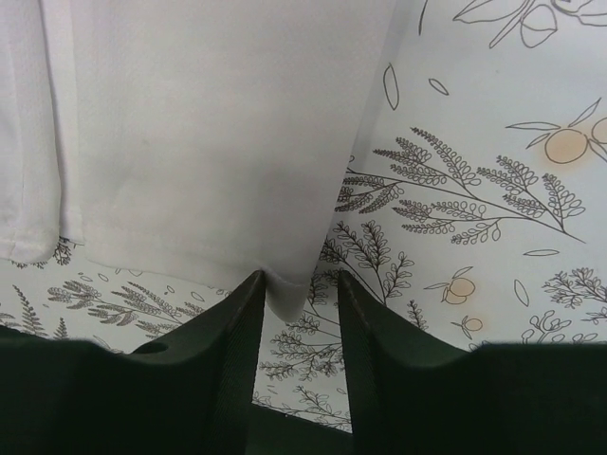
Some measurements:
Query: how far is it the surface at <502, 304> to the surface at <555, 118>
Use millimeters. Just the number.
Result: 72
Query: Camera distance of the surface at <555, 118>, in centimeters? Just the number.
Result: 10.8
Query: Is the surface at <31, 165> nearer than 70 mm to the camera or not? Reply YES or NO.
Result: NO.
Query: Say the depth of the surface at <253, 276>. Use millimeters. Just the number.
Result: 138
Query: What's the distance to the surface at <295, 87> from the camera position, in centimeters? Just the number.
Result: 11.5
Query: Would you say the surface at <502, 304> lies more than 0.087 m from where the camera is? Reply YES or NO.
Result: YES.
